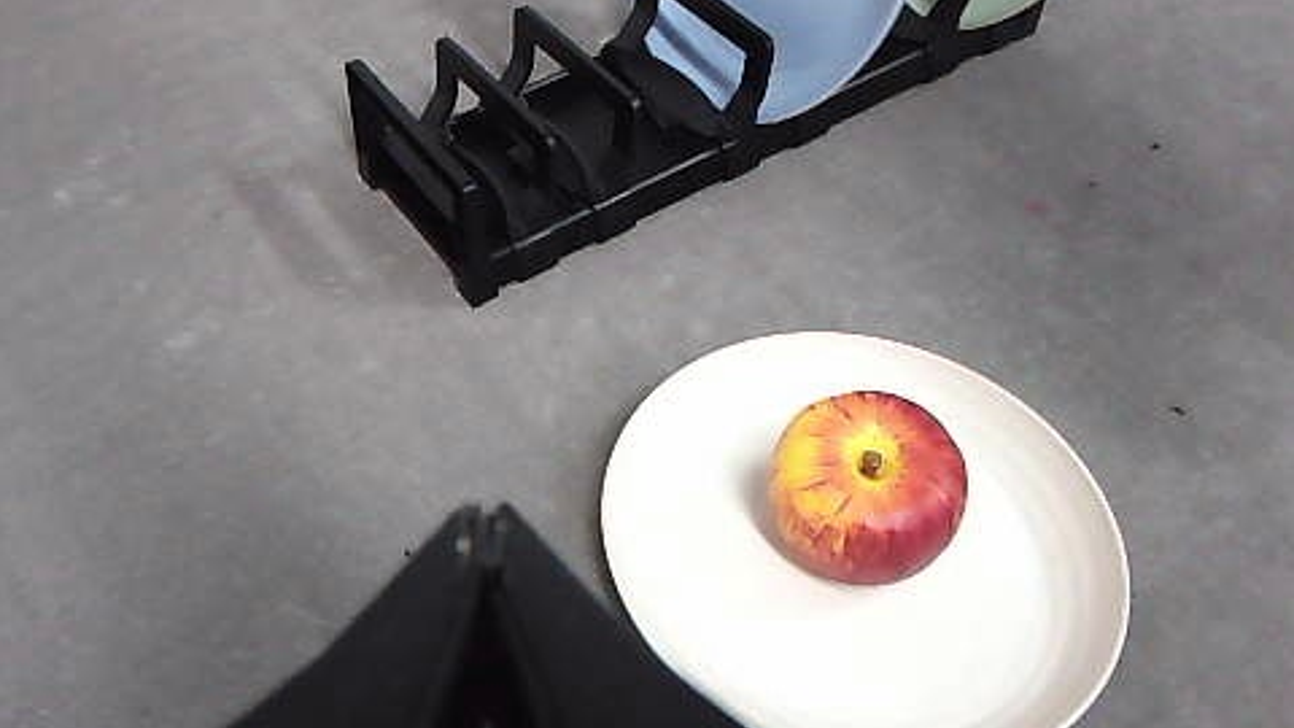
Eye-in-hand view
direct distance the apple @ (869, 483)–the rack @ (521, 176)	25.7 cm
gripper opening for the apple @ (869, 483)	7.3 cm
sensor-to-apple @ (869, 483) distance	47.0 cm
the rack @ (521, 176) depth from viewpoint	64.7 cm
